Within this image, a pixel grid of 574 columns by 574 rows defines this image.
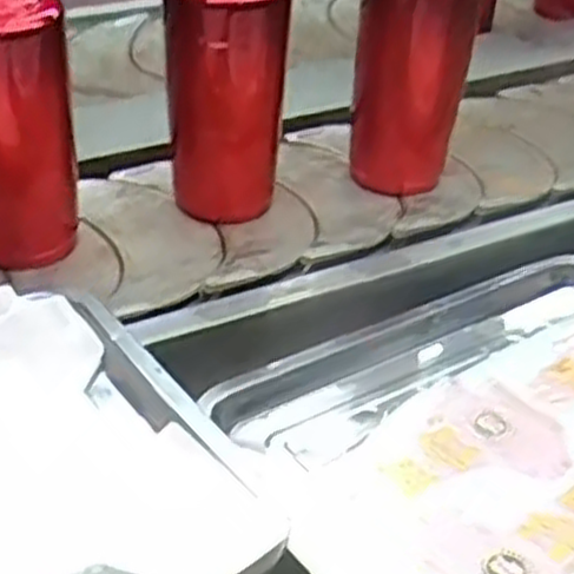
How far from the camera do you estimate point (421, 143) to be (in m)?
0.747

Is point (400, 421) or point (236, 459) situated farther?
point (400, 421)

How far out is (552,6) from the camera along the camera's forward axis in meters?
1.202

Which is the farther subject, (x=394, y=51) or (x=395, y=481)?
(x=394, y=51)

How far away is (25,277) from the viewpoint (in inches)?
24.91

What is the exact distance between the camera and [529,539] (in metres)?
0.467

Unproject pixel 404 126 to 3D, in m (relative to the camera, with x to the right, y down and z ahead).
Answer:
(0.093, -0.125, 0.742)

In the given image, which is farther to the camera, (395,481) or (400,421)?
(400,421)

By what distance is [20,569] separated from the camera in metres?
0.404

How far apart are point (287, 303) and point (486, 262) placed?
0.155 m

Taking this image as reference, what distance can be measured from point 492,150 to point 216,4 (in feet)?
1.011

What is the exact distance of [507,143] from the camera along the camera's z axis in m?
0.834

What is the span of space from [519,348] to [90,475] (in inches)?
11.22

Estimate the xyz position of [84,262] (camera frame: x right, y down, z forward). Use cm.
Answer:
(-14.1, -1.7, 65.2)

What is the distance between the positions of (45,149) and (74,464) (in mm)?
240

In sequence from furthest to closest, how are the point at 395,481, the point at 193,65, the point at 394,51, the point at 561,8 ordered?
the point at 561,8
the point at 394,51
the point at 193,65
the point at 395,481

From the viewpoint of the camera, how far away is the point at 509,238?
2.221ft

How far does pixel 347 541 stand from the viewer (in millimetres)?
437

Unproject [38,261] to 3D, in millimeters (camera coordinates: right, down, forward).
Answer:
(-172, -18, 648)

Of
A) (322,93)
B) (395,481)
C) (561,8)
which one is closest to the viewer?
(395,481)

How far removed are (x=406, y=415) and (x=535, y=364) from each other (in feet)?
0.325

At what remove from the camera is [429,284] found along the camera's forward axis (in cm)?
63.6

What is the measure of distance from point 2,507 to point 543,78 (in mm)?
734
